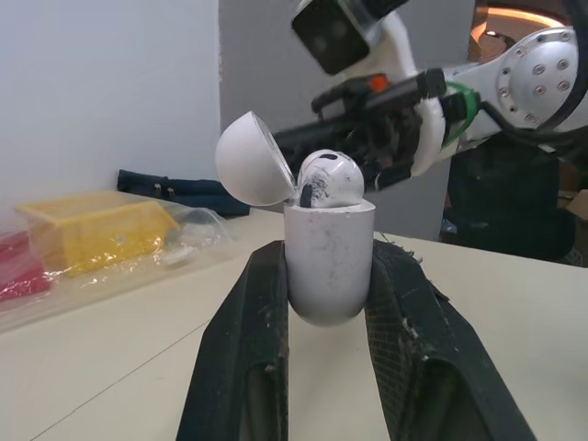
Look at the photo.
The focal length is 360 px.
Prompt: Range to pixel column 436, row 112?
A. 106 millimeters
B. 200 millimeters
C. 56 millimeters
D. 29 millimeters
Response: B

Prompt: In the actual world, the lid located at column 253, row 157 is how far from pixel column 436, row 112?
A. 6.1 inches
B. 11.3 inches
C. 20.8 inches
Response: A

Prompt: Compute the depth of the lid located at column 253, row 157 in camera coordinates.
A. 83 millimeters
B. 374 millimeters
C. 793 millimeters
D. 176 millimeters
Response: A

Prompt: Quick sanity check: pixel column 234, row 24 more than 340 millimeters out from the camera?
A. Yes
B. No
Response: A

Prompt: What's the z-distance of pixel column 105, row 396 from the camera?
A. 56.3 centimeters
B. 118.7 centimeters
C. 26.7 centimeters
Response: C

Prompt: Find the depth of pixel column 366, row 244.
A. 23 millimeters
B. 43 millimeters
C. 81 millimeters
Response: C

